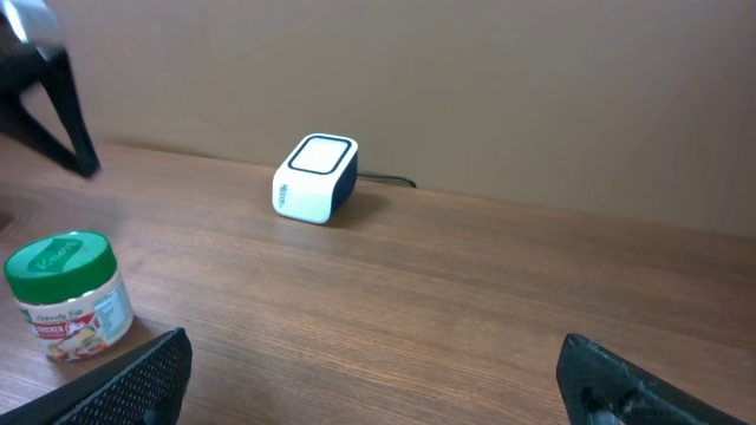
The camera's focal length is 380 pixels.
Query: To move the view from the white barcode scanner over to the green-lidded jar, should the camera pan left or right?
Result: left
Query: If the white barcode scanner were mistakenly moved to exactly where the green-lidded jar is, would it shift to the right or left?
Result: left
